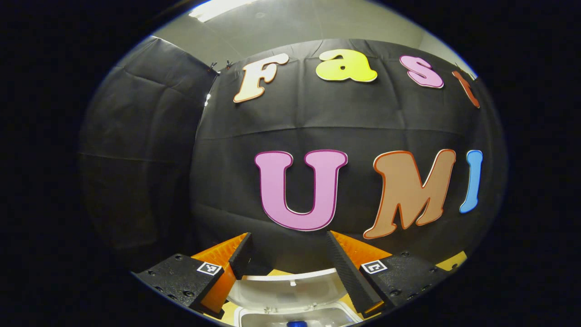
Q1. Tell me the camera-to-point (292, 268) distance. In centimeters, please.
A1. 47

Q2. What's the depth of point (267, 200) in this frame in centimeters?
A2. 48

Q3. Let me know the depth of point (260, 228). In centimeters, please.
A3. 49

